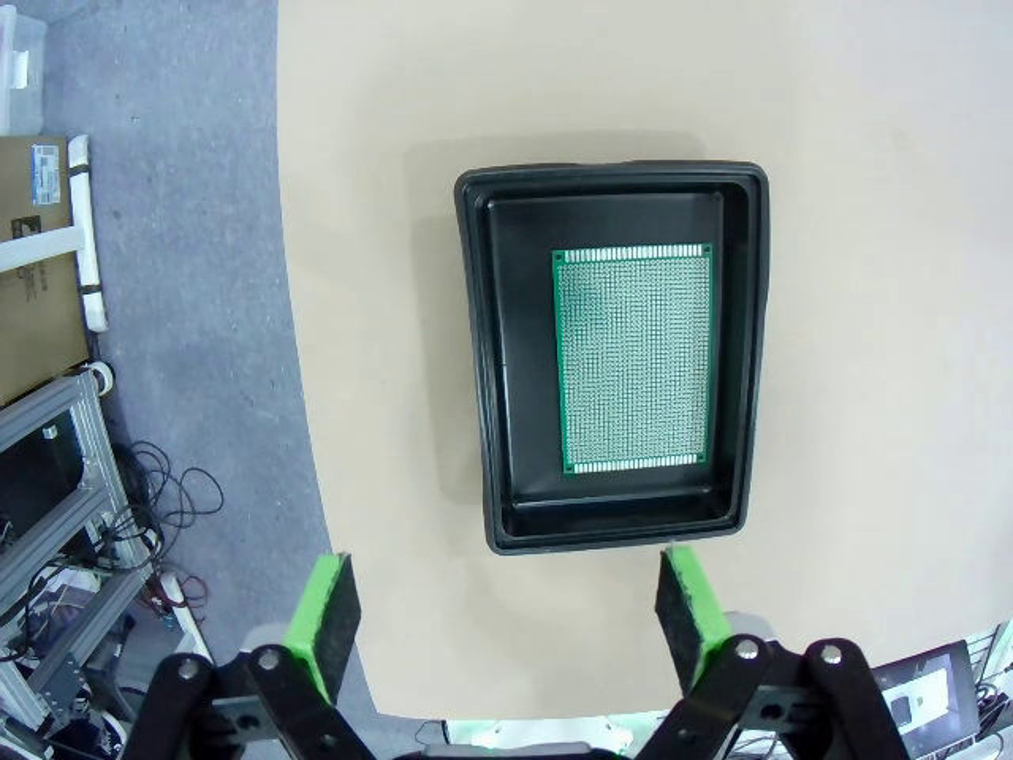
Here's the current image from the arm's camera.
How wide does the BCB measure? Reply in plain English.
My estimate is 8.1 cm.
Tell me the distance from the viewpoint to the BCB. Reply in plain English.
I'd estimate 28.1 cm.
